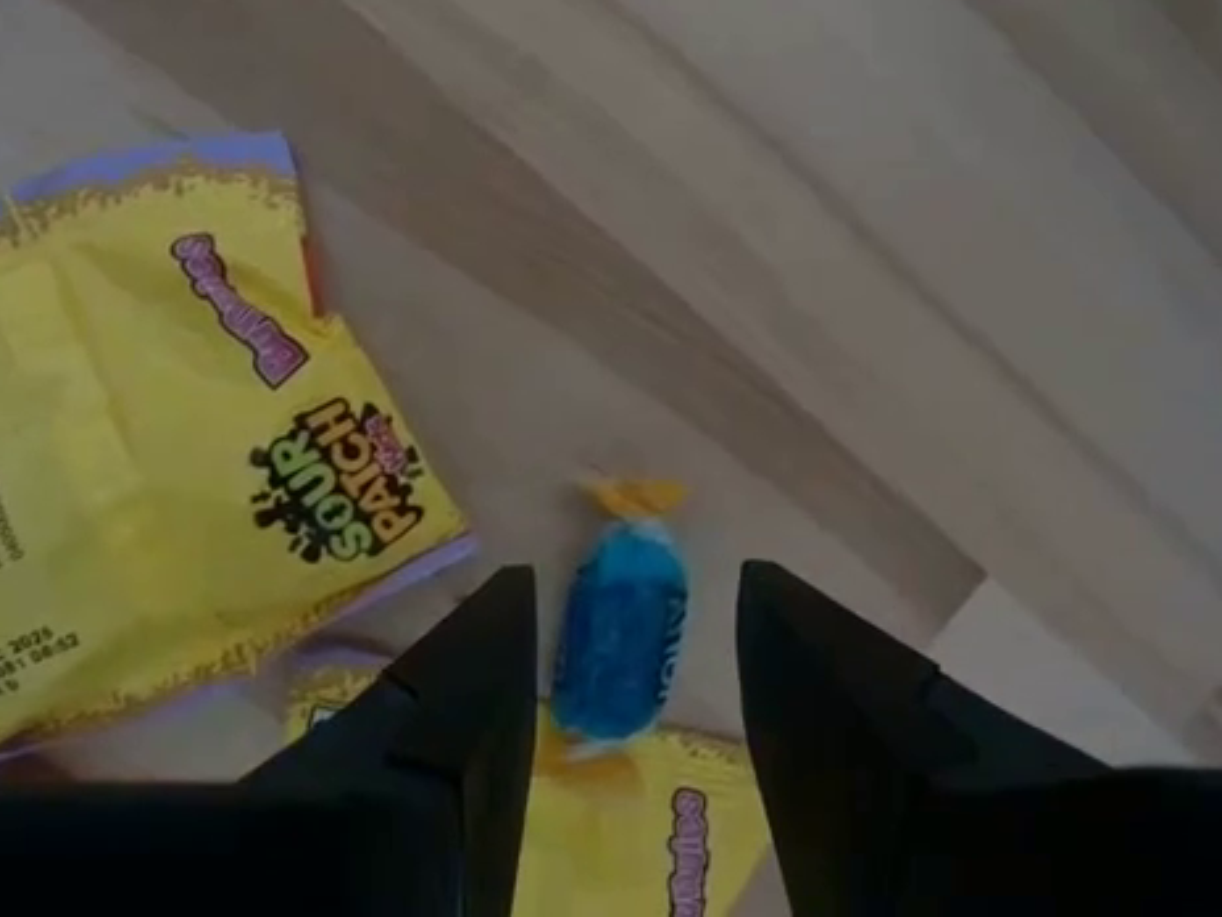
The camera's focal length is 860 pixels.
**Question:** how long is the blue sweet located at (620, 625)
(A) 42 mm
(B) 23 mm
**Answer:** (A)

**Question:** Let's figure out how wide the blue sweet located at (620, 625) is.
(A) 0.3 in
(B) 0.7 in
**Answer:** (B)

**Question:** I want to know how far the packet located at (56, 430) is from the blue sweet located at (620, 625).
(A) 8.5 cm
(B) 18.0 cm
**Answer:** (A)

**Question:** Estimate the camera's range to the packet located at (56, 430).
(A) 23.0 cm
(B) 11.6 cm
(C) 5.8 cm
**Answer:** (B)

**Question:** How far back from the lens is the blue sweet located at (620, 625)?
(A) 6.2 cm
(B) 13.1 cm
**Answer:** (B)

